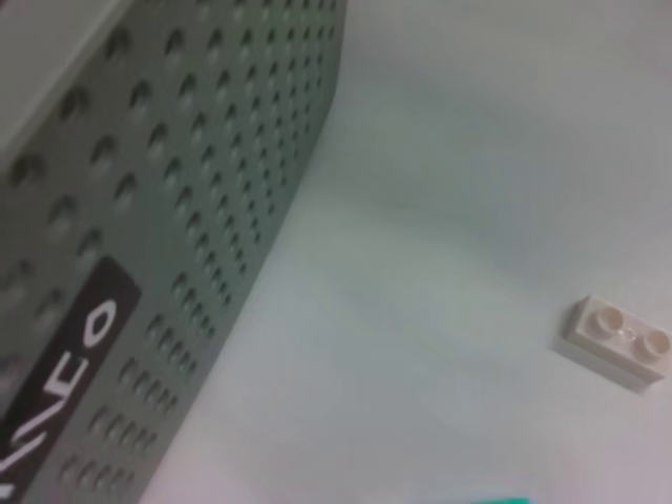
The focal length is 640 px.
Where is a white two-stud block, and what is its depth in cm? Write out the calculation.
Position in the image: (607, 331)
Edges: (611, 362), (635, 316)
Size in pixels = sqrt((635 - 611)**2 + (362 - 316)**2) = 52 px
Physical size ~ 1.7 cm
Depth = focal length * physical size / size in pixels = 640 * 1.7 / 52 = 20.9 cm
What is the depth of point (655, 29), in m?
0.267
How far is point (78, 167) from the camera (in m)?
0.082
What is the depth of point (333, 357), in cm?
20.9
